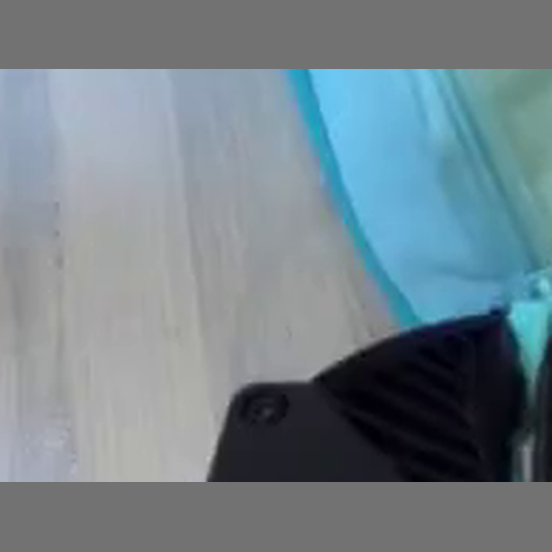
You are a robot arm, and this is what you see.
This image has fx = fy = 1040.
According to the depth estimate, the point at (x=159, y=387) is 0.333 meters from the camera.
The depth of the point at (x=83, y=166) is 0.376 meters.
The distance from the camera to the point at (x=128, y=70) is 0.383 meters.
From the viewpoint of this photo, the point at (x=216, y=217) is 0.346 meters away.
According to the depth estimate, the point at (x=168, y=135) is 0.366 meters from the camera.
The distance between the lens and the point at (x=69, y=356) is 0.351 meters.
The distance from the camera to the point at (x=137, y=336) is 0.343 meters.
